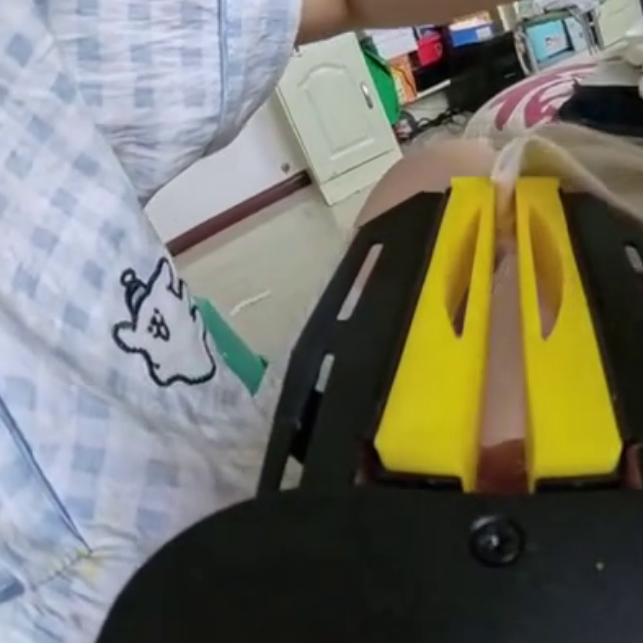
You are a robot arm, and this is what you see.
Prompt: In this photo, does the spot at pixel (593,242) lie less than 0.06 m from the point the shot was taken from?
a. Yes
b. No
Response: b.

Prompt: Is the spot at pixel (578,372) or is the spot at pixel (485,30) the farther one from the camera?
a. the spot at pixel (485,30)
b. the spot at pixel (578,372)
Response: a.

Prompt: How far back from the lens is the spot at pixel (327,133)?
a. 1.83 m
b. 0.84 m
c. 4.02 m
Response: a.

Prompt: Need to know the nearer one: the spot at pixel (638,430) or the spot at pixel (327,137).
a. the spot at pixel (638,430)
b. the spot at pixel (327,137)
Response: a.

